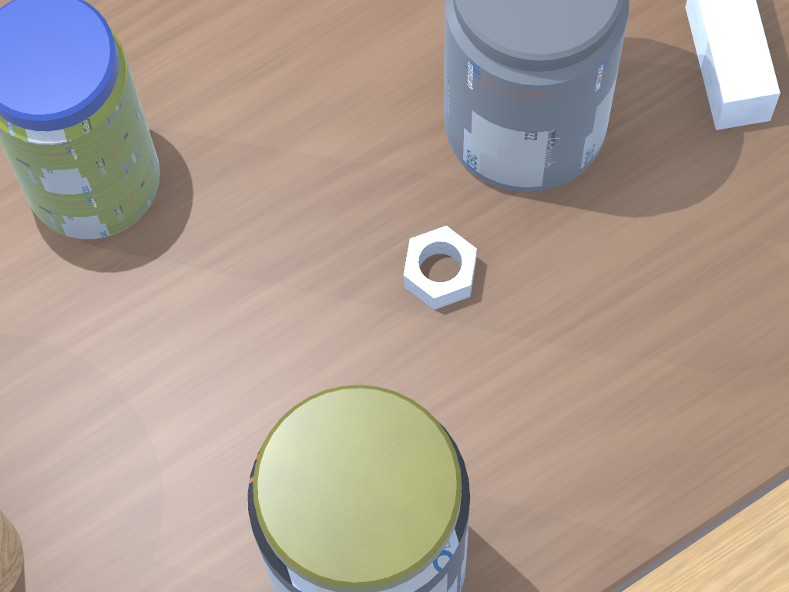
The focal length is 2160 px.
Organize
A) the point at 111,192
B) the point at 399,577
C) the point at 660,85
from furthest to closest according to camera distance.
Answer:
the point at 660,85, the point at 111,192, the point at 399,577

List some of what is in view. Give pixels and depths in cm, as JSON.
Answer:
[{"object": "nut", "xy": [437, 246], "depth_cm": 102.7}]

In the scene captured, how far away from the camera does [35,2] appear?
0.926m

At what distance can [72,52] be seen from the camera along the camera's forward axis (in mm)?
918

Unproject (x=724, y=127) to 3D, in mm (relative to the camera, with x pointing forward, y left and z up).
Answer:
(1054, -161, 82)

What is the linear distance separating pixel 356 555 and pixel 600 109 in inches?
10.27

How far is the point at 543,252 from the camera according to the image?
1037 millimetres

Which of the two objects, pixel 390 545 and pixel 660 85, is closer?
pixel 390 545

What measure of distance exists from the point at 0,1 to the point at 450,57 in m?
0.260

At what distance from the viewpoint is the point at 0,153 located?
1.059 meters

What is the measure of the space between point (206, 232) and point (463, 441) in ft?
0.531

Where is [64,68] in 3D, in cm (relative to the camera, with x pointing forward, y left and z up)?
(91.5, 14.0, 9.6)

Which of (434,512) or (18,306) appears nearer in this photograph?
(434,512)

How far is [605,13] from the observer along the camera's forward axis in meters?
0.913

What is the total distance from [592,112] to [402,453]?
0.211 m

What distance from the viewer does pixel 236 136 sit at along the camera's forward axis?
105.9 centimetres

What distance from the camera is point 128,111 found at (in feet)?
3.117

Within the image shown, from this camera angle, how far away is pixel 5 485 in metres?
1.004
